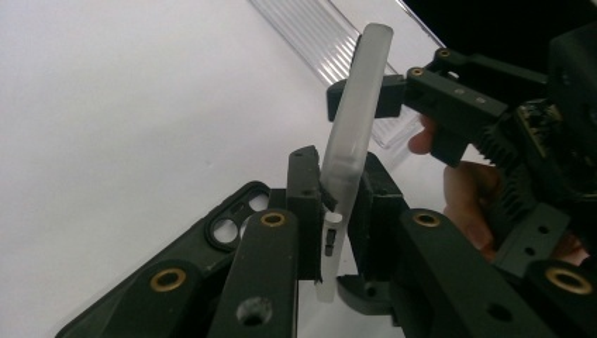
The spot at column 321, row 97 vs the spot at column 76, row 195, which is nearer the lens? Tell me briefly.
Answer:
Looks like the spot at column 76, row 195.
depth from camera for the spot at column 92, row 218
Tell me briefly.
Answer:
20.2 cm or so.
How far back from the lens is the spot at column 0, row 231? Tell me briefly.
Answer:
18.2 cm or so.
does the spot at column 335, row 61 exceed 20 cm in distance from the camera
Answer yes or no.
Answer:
yes
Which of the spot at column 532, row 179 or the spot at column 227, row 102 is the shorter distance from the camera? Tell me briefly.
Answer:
The spot at column 532, row 179 is closest.
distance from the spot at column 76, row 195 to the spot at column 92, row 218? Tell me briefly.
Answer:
Around 2.0 cm, point to point.
